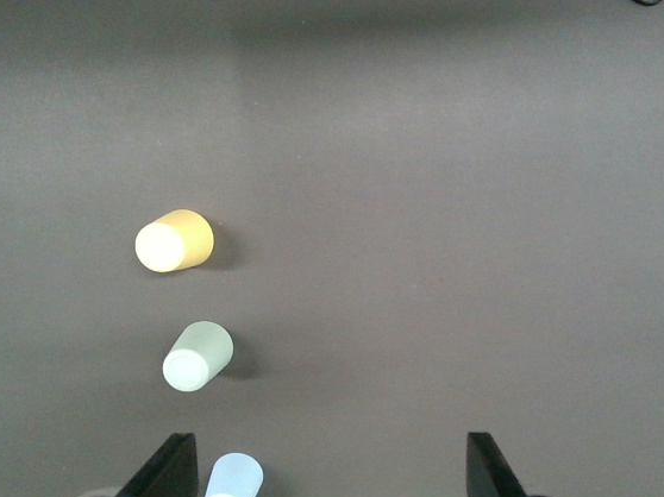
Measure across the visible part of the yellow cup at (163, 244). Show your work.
Actual size ~ 10.1 cm
Edge pixels: (136, 254), (211, 229)
Size in pixels = sqrt((211 - 136)**2 + (254 - 229)**2) = 79 px
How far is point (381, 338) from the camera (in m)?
0.643
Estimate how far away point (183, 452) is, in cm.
14.0
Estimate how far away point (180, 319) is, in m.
0.633
